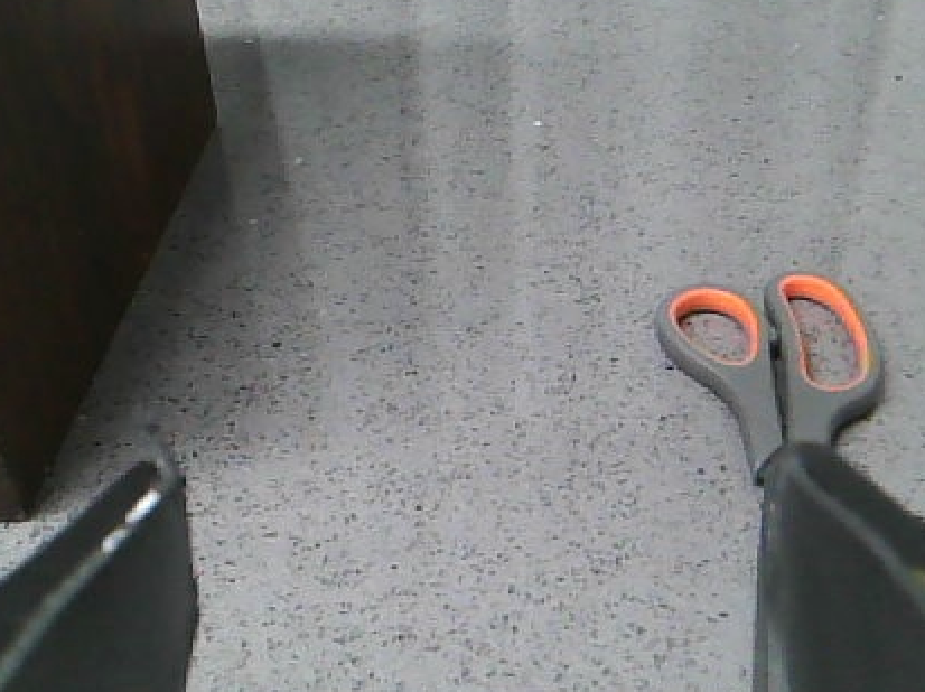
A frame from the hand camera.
Prompt: Suppose a robot must pull the scissors, not push it, so it lines up with the image centre. Which side of the scissors should the gripper hold, left or right?
Response: Left

Prompt: If the scissors were reflected across the gripper in the camera view, which side of the gripper would it end up on, right or left?
Response: Left

